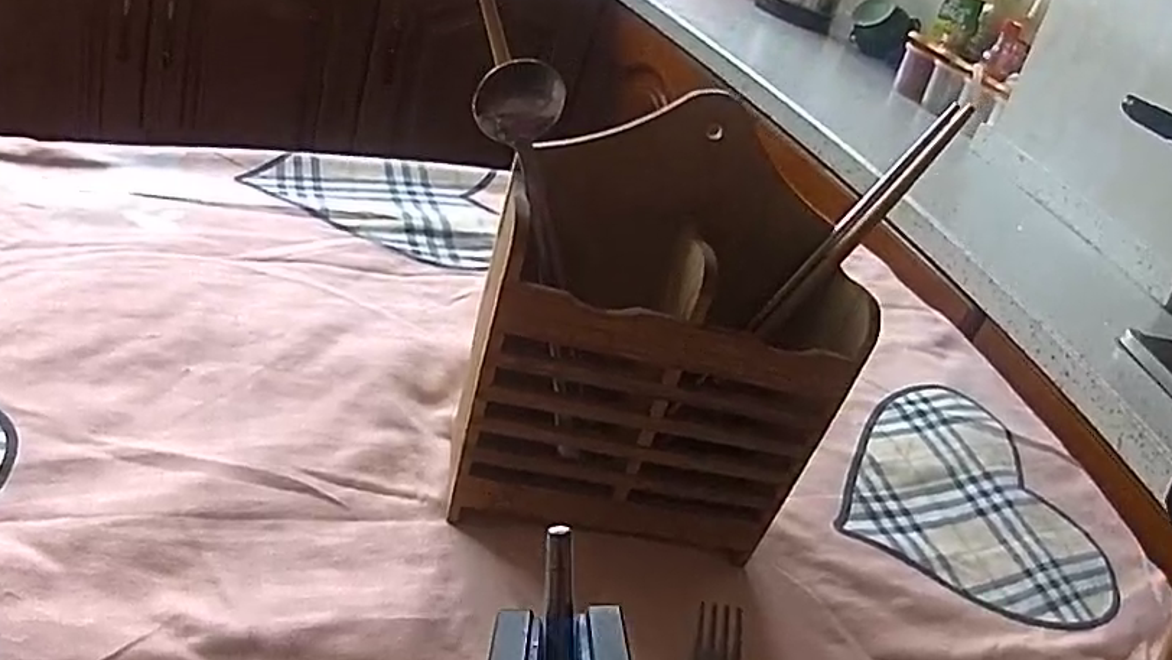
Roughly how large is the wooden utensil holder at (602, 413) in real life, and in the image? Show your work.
Actual size ≈ 18.8 cm
Edge pixels: (643, 535), (707, 91)
Size in pixels = sqrt((707 - 643)^2 + (535 - 91)^2) = 449 px
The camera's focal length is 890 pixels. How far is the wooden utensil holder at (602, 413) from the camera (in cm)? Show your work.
Depth = focal length * actual size / size in pixels = 890 * 18.8 / 449 = 37.3 cm
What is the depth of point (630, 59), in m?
1.263
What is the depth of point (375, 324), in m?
0.462
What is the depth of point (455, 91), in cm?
138.5
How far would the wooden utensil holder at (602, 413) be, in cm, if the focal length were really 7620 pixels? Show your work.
Depth = focal length * actual size / size in pixels = 7620 * 18.8 / 449 = 319.1 cm
